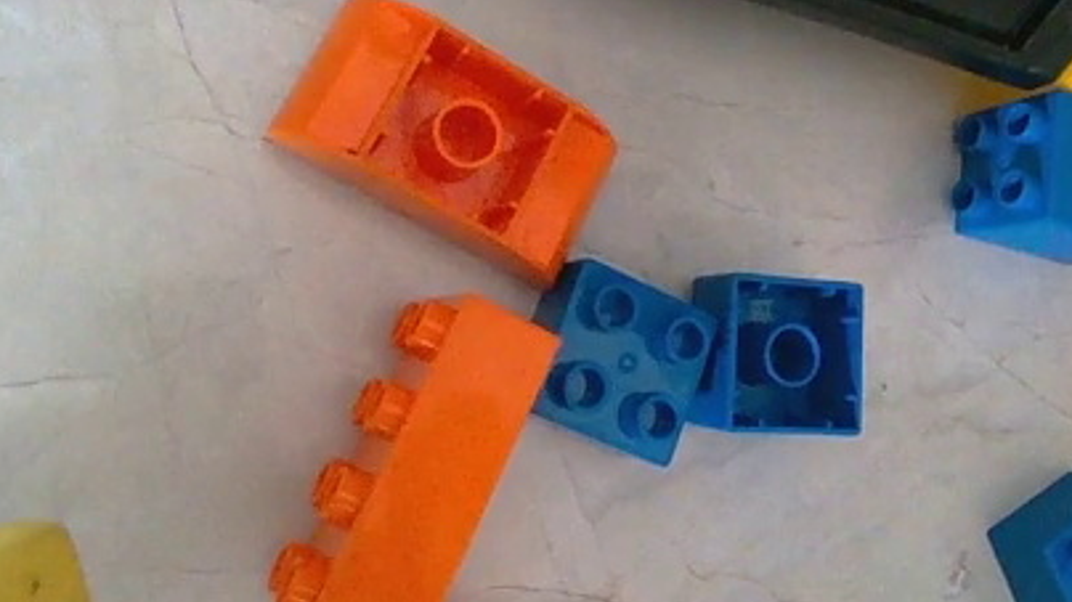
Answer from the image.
Q1. In the camera image, which way should you not move to go from the blue brick at (784, 375) toward the blue lego at (1068, 179), left or right?
A1. left

Q2. If this image were a map with north pointing up, which of the blue lego at (1068, 179) or the blue brick at (784, 375) would lie further north?
A2. the blue lego

Q3. A bar sliding in from the left side of the image would reach which one last, the blue brick at (784, 375) or the orange lego at (402, 104)?
A3. the blue brick

Q4. To stack the blue lego at (1068, 179) on top of the orange lego at (402, 104), which way across the picture must the blue lego at (1068, 179) be moved, left or right?
A4. left

